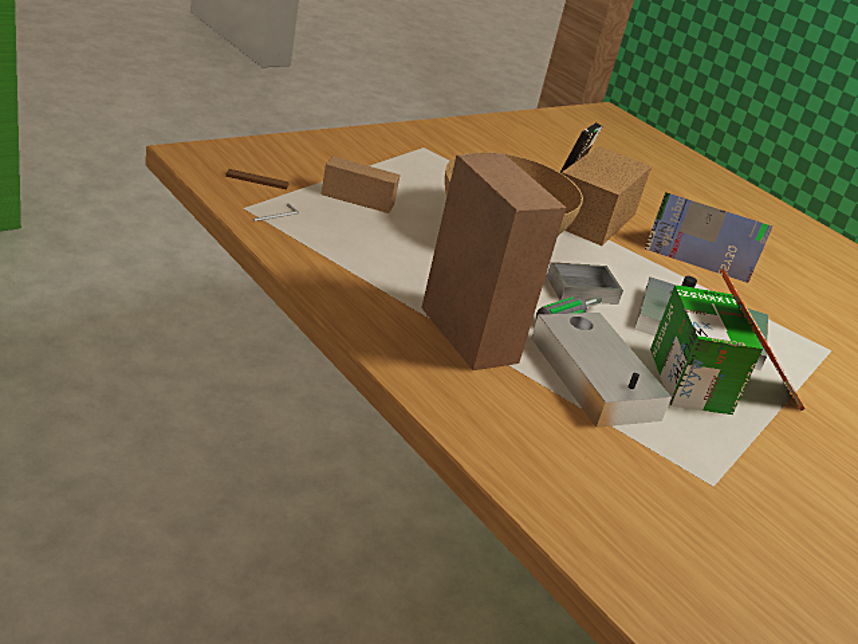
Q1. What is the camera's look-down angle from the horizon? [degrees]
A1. 32 degrees.

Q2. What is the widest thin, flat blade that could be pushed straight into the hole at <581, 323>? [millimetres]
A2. 25 mm.

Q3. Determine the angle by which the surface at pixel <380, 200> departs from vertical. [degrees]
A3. 0 degrees.

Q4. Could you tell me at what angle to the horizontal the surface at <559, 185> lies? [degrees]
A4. 78 degrees.

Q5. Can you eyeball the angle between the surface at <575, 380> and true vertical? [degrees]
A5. 0 degrees.

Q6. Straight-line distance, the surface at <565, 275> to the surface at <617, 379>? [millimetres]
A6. 231 mm.

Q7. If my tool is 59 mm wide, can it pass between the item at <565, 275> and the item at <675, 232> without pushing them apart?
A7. Yes.

